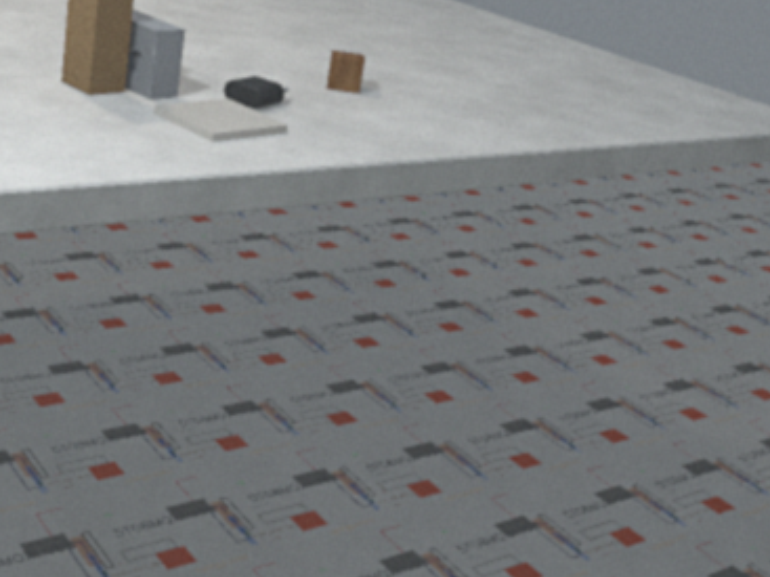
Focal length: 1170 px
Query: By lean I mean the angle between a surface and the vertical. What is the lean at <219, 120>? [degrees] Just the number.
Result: 90
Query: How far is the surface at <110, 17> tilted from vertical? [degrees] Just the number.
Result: 0
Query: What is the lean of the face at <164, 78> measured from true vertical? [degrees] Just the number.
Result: 0
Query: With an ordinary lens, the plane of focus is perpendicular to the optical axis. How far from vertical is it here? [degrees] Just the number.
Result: 23
